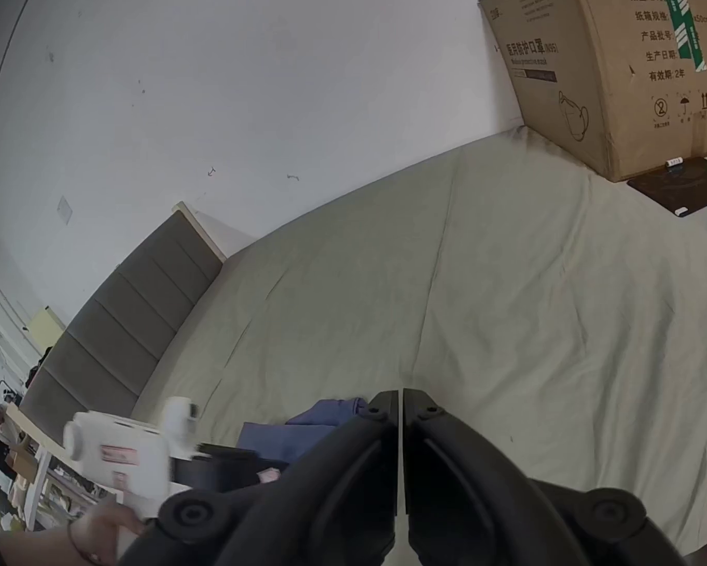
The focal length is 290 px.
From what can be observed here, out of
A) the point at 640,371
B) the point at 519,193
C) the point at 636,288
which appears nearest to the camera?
the point at 640,371

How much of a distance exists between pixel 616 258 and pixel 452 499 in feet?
1.44

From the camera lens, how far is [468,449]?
0.07 meters

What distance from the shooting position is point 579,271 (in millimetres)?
336

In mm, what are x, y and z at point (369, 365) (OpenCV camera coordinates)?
(21, 124, 430)

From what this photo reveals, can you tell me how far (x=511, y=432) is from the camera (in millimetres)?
251

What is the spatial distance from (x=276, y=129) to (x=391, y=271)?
0.84 metres

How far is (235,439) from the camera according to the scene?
0.46 meters

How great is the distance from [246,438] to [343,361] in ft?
0.68

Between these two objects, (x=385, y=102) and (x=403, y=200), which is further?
(x=385, y=102)

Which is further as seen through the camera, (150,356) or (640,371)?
(150,356)

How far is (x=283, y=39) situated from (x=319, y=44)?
0.14 metres

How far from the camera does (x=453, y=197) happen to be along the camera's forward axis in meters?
0.69

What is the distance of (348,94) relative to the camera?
0.93m

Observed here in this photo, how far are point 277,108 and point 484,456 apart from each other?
121.8 centimetres

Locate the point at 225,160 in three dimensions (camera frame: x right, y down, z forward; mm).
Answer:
(-573, -521, 1152)

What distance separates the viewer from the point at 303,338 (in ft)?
1.87

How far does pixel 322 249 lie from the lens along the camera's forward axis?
2.778 ft

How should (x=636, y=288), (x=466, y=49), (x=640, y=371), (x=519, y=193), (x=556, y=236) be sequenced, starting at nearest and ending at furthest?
(x=640, y=371) < (x=636, y=288) < (x=556, y=236) < (x=519, y=193) < (x=466, y=49)

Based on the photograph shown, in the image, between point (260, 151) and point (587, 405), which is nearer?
point (587, 405)

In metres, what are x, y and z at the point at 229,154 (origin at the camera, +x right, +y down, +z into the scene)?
(-0.553, -0.540, 1.132)

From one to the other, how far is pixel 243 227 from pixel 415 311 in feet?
3.75

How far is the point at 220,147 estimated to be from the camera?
1.11m
